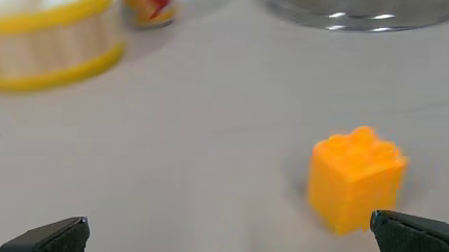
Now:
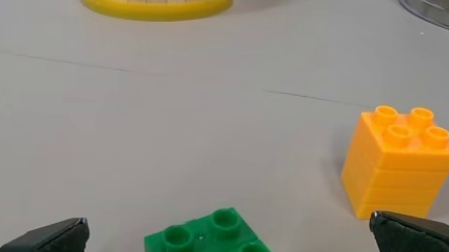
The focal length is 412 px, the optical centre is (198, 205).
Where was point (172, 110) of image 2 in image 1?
[124, 183]
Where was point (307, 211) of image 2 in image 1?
[295, 247]
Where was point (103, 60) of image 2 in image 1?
[27, 147]
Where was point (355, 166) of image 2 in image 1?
[322, 193]
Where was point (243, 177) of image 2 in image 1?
[223, 233]
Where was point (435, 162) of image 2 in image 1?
[392, 175]
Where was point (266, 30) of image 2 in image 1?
[168, 70]
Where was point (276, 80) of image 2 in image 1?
[204, 121]
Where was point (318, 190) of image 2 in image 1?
[293, 222]
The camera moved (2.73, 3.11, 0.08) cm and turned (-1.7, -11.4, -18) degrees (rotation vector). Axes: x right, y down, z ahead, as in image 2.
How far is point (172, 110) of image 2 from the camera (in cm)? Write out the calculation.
In image 1: (124, 183)
Lens distortion: small
With the camera's turn undone = (124, 183) rotated by (1.7, 11.4, 18) degrees = (218, 162)
Shift in y = 162 − 110 = 52 px
Pixels from centre = 162 − 205 = -43 px
Depth = (focal length × move down − pixels from centre × move ahead) / shift = (412 × 3.11 − (-43) × 0.08) / 52 = (1281.32 − (-3.44)) / 52 = 1284.76 / 52 = 24.7 cm
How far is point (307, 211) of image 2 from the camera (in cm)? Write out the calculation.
In image 1: (295, 247)
Lens distortion: small
With the camera's turn undone = (295, 247) rotated by (1.7, 11.4, 18) degrees = (368, 280)
Shift in y = 280 − 211 = 69 px
Pixels from centre = 280 − 205 = 75 px
Depth = (focal length × move down − pixels from centre × move ahead) / shift = (412 × 3.11 − 75 × 0.08) / 69 = (1281.32 − 6) / 69 = 1275.32 / 69 = 18.5 cm
